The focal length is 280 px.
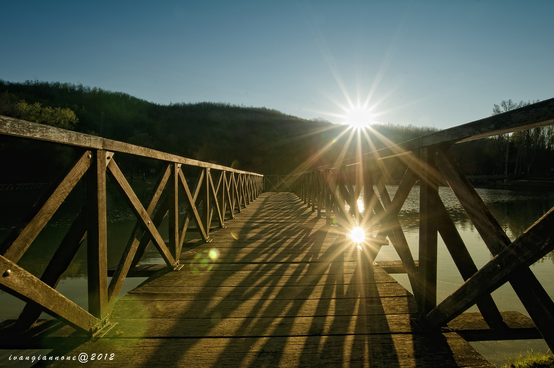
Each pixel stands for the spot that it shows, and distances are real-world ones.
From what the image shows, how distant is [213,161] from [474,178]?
4465cm

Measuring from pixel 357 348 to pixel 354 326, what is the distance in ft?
0.74

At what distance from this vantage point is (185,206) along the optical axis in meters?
17.6

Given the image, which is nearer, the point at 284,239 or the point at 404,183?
the point at 404,183

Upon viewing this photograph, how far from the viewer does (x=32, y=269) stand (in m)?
7.21

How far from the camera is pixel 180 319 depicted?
191 cm

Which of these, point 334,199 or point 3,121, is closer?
point 3,121

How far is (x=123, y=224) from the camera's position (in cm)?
1270

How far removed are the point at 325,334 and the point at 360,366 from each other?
32cm

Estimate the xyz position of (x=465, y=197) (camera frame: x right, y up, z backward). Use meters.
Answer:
(1.00, -0.07, -1.47)

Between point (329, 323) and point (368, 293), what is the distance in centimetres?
62

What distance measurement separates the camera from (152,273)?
9.25ft

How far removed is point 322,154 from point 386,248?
4785 centimetres

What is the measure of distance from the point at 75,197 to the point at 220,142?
120 feet

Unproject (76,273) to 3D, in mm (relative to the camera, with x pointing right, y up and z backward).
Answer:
(-5163, -2303, -7098)

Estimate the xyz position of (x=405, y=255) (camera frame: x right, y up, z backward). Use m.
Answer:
(0.95, -0.53, -2.04)

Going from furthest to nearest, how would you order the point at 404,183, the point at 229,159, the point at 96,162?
the point at 229,159
the point at 404,183
the point at 96,162

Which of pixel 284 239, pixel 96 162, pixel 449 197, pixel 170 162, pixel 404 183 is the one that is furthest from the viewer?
pixel 449 197

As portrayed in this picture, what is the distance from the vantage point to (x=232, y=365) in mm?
1436

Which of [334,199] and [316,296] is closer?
[316,296]

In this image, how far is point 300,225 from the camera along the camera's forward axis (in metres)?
5.86

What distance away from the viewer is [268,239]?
4578 millimetres

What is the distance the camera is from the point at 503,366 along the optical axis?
2389mm
